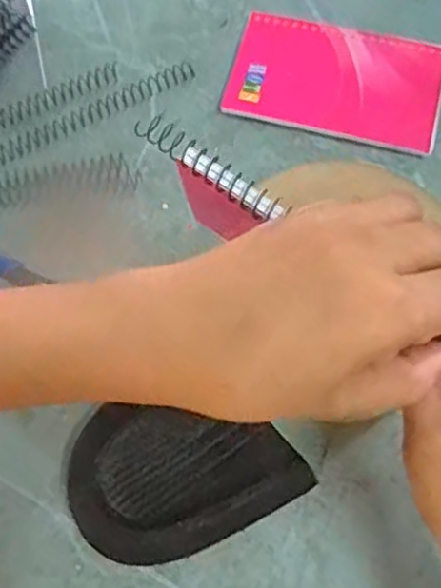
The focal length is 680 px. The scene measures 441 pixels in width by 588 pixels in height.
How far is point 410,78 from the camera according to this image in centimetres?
43.1

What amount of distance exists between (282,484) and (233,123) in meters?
0.224

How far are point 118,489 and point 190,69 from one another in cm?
27.2

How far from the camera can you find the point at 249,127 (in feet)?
1.413

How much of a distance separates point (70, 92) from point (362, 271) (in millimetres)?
301

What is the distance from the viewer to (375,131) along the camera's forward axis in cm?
42.2

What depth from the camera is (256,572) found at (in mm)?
353

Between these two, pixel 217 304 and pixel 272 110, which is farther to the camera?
pixel 272 110

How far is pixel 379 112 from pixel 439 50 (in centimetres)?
6.5

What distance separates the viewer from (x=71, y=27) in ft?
1.509

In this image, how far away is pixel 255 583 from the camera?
0.351 metres

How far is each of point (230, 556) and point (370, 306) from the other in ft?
0.655

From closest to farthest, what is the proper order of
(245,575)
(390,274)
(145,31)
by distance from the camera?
(390,274) < (245,575) < (145,31)

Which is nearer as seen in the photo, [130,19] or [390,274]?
[390,274]

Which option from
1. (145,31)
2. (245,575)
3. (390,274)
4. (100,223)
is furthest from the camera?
(145,31)

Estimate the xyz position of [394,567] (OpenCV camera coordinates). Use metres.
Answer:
(0.083, 0.132, 0.349)

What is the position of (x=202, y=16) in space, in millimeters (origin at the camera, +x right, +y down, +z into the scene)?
(-13, -197, 465)

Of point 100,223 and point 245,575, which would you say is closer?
point 245,575

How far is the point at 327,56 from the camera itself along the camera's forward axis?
0.438 meters

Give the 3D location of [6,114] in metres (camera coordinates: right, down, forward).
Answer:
(-0.142, -0.119, 0.430)

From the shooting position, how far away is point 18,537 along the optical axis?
1.170ft

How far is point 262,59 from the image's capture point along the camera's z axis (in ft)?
1.434

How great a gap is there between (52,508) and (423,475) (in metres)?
0.194
